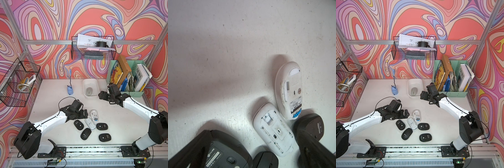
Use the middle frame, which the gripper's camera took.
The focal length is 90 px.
You're trying to reach the black mouse near (x=223, y=155). Move left or right?
=> Left.
